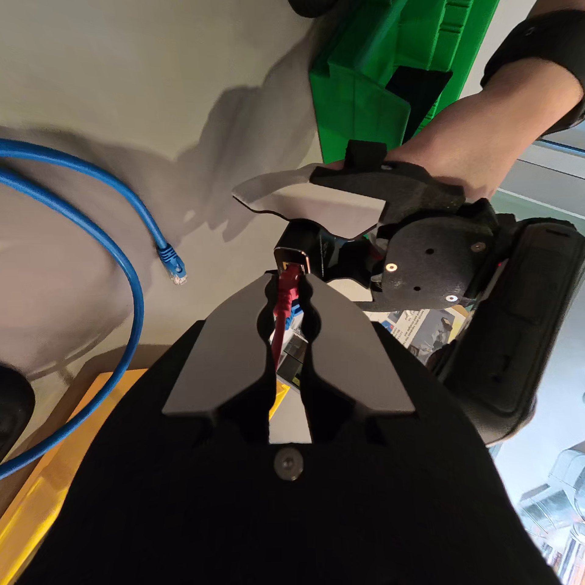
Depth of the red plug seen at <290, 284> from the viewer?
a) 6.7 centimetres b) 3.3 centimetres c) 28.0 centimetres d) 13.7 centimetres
d
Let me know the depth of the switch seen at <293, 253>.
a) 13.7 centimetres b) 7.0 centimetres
a
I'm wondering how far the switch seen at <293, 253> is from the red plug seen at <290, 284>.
1.7 centimetres
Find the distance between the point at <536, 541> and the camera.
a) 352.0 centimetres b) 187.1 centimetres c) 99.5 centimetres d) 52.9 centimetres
b
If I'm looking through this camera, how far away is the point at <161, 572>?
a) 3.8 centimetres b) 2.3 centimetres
a
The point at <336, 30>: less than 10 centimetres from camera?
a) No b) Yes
a
